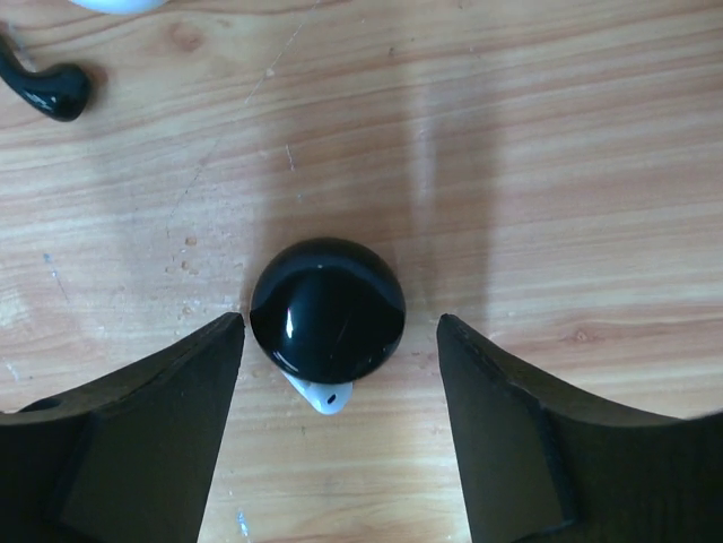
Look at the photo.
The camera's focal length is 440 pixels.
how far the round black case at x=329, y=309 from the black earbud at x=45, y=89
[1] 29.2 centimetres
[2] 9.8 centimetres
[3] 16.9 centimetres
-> 2
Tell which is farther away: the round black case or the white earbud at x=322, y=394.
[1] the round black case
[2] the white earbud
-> 2
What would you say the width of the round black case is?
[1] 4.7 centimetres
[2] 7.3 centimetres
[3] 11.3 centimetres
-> 1
